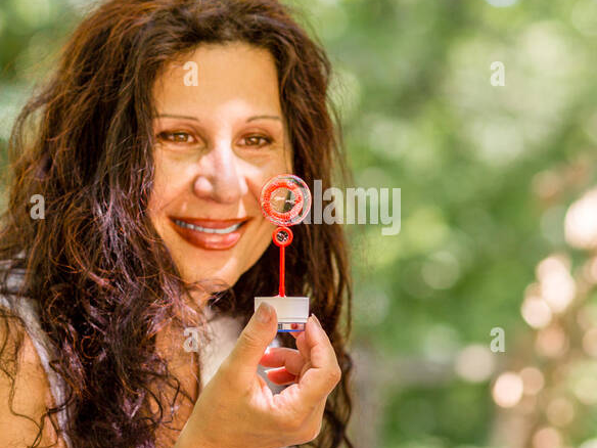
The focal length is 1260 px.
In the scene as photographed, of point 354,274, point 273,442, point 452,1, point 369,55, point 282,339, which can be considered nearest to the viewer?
point 273,442

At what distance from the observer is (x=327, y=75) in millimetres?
1791

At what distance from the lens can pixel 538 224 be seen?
29.8 ft

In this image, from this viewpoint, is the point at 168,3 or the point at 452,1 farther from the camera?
the point at 452,1

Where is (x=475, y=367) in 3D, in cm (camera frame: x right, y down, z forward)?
(94, 77, 667)

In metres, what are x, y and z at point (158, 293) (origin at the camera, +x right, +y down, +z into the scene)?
(-0.17, 0.09, 1.56)

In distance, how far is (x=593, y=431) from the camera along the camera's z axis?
9897mm

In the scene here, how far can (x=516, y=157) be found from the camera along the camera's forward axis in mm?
8815

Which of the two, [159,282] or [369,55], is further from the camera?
[369,55]

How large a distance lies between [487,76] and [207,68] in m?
7.05

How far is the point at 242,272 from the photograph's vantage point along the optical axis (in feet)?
5.65

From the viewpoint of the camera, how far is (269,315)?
51.0 inches

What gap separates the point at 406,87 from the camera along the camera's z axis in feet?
25.3

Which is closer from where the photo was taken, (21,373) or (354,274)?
(21,373)

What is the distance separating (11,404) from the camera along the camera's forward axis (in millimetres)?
1458

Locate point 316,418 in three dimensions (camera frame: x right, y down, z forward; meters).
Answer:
(0.02, 0.21, 1.36)

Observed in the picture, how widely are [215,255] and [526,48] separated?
754cm

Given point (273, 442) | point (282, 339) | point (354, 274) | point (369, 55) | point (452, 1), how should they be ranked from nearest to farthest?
1. point (273, 442)
2. point (282, 339)
3. point (354, 274)
4. point (369, 55)
5. point (452, 1)

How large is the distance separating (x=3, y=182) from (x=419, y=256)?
7.48 m

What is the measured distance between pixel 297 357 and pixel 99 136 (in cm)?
43

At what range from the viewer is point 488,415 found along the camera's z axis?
34.4ft

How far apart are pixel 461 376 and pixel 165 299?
6139 mm

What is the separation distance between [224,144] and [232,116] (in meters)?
0.04
